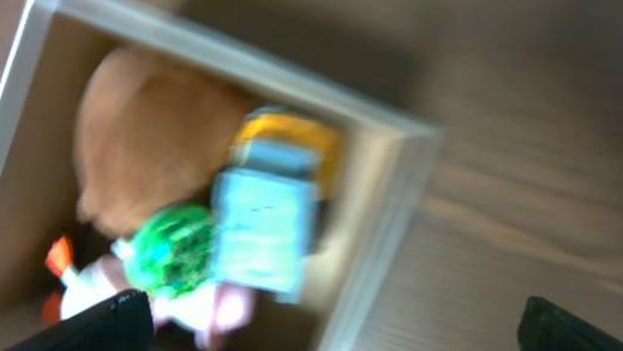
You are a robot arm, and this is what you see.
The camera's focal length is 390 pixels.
depth of the plush at 142,147
Answer in centimetres. -> Roughly 19.8 centimeters.
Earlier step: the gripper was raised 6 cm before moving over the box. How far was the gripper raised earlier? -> The gripper was raised 6 cm.
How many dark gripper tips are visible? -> Two
Let me check the distance from the container at 377,255 to point 7,308. Answer in centimetres. -> Roughly 23.3 centimeters.
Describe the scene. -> A blurry view looks down into an open box on a dark brown, wood-like surface. Inside are a fuzzy brown item, a bright green item, a light blue item with something yellow-orange behind it, and a pale pink and white item with orange parts. Dark gripper tips show at the bottom edge.
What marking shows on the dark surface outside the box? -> Lighter wood-grain-like streaks
